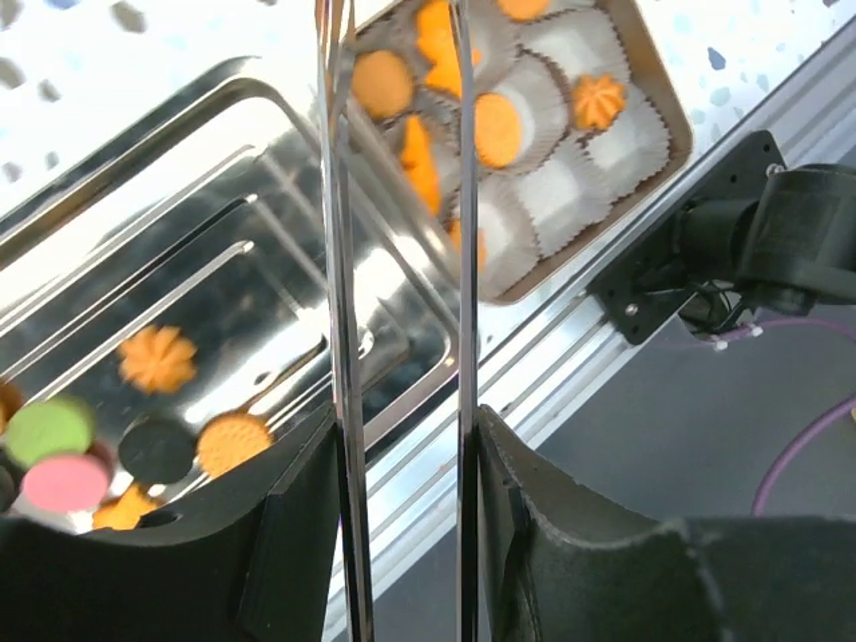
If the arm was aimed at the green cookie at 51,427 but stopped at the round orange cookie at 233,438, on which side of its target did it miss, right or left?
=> right
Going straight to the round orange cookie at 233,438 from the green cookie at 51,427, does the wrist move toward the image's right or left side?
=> right
